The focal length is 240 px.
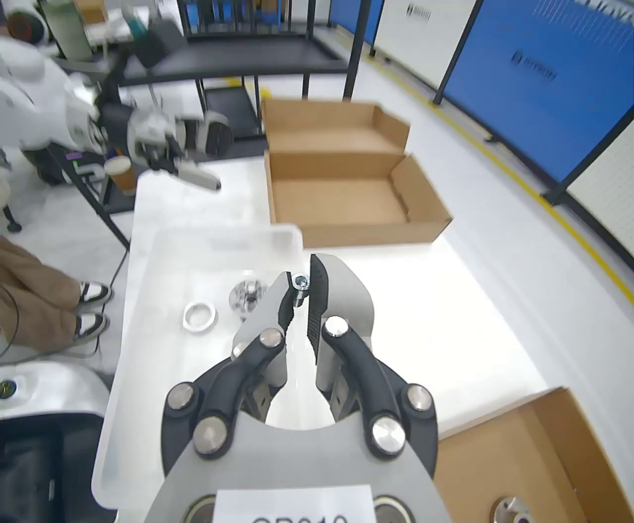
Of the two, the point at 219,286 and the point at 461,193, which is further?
the point at 461,193

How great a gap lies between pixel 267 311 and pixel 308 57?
0.785m

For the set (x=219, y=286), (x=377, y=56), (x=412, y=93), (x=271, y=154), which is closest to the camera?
(x=219, y=286)

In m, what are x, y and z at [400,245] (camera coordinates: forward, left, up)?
(0.454, -0.165, 0.023)

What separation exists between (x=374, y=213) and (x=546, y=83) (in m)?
1.751

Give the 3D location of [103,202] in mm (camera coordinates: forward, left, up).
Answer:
(786, 719, 191)

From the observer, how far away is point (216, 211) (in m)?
0.461

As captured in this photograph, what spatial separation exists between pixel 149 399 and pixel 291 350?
18.1 centimetres

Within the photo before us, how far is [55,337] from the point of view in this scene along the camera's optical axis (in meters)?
0.751

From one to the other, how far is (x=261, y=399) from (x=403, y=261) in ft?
1.309

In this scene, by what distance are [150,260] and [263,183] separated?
0.295 meters

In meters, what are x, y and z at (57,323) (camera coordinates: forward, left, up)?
(0.759, 0.866, -0.219)

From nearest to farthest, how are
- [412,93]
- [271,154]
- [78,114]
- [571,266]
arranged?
[78,114]
[271,154]
[571,266]
[412,93]

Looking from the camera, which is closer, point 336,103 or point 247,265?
point 247,265

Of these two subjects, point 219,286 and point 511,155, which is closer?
point 219,286

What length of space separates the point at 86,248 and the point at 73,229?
0.554 ft

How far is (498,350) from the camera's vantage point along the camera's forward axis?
0.354 metres

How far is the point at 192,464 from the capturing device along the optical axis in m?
0.052

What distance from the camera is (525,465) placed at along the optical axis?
10.56 inches

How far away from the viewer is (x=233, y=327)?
0.340m

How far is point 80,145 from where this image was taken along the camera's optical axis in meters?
0.260

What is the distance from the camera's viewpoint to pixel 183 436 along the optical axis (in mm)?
60

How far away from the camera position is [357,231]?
0.422 meters
